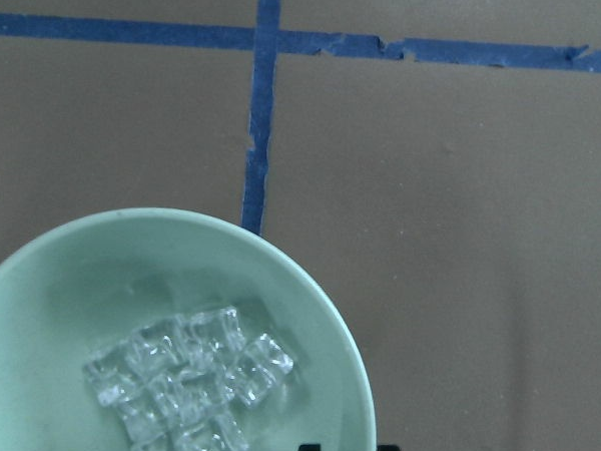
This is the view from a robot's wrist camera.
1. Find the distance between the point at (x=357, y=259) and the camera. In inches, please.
The depth is 7.6 inches.
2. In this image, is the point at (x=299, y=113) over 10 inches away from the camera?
no
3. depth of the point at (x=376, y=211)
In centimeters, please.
About 19.3 centimeters from the camera.
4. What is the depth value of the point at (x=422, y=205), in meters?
Somewhere near 0.192 meters.
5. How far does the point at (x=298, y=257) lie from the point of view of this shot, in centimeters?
Around 19.4 centimeters.
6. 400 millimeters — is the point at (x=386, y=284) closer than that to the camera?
yes
